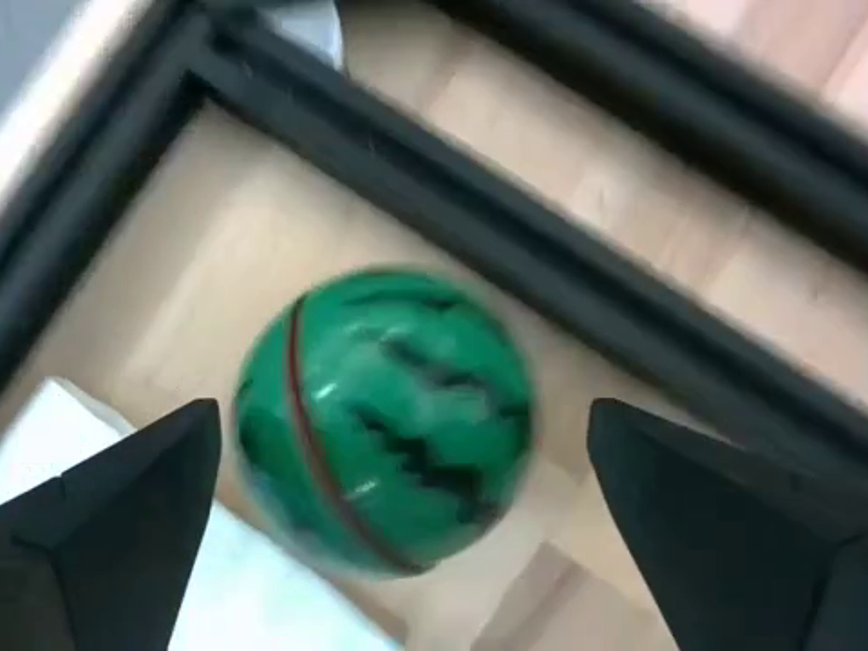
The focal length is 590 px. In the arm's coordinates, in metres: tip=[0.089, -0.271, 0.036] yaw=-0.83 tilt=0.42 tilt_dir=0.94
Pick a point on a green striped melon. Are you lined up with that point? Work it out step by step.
Green striped melon: at (384, 420)
Spot straight below the gripper: (422, 424)
Error right in the picture ≈ -0.007 m
Error up in the picture ≈ 0.001 m
Picture right, in the arm's axes = (cos(yaw), sin(yaw)) = (cos(-0.83), sin(-0.83)) = (0.675, -0.738)
Picture up, in the arm's axes = (-sin(yaw), cos(yaw)) = (0.738, 0.675)
Move = error right × picture right + error up × picture up = -0.007 × (0.675, -0.738) + 0.001 × (0.738, 0.675) = (-0.004, 0.006) m
New position = tip + move = (0.089, -0.271) + (-0.004, 0.006) = (0.085, -0.265) m
Length of the move = √((-0.004)² + 0.006²) = 0.007 m
Lined up (within 0.02 m)? 0.007 < 0.02, so yes
